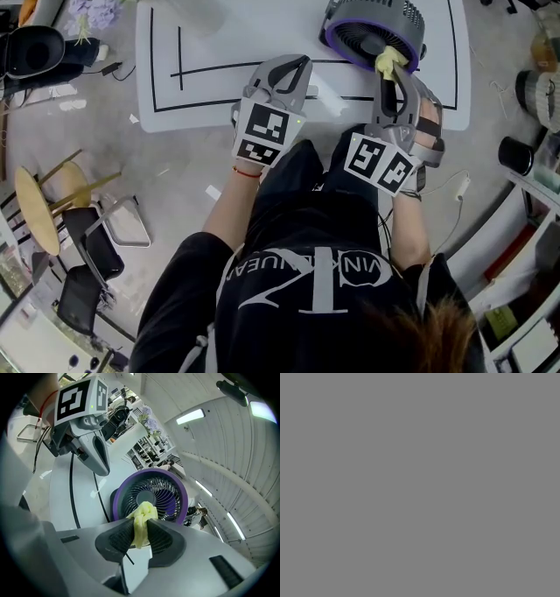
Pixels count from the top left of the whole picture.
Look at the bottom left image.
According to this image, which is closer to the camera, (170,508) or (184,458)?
(170,508)

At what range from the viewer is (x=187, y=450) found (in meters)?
2.693

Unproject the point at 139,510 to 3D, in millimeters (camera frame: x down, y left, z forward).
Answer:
(41, 3, 103)

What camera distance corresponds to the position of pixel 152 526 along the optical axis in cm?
8.2

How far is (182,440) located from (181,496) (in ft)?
12.460

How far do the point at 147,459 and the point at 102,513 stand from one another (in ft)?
10.849

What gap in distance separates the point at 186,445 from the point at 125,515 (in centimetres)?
382.4

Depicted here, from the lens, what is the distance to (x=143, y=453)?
296.1 cm

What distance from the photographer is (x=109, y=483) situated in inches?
9.50

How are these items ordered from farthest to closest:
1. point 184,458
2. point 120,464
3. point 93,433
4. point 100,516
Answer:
1. point 184,458
2. point 120,464
3. point 100,516
4. point 93,433

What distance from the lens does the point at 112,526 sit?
0.066 m

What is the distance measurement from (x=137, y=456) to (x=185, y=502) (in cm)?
267.6

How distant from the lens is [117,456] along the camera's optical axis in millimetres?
316

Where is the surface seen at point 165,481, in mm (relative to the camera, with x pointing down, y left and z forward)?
(-10, -53, 144)

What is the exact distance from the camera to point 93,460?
4.19 inches

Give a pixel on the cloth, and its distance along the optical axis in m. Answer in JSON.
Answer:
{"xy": [142, 522], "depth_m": 0.090}

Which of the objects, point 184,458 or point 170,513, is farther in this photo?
point 184,458

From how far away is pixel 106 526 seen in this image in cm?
6.4
